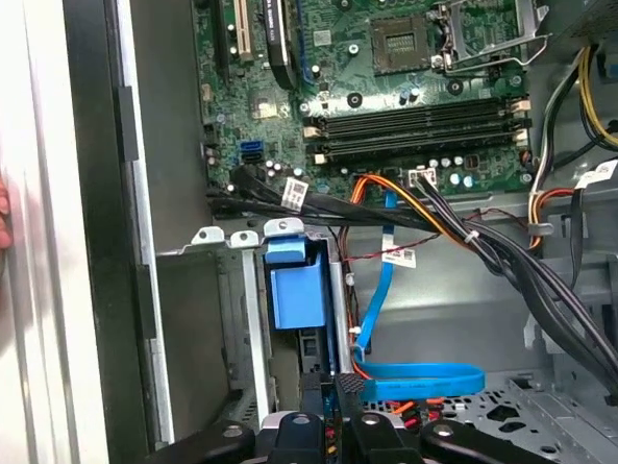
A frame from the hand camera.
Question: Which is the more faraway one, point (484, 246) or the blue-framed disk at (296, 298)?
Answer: point (484, 246)

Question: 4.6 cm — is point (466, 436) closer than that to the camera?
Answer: No

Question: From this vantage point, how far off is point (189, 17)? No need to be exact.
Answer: Roughly 32 cm.

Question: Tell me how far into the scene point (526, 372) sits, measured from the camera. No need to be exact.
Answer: It's 32 cm away.

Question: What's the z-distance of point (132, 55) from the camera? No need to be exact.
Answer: The depth is 17 cm.

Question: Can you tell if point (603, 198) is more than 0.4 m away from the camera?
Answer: No

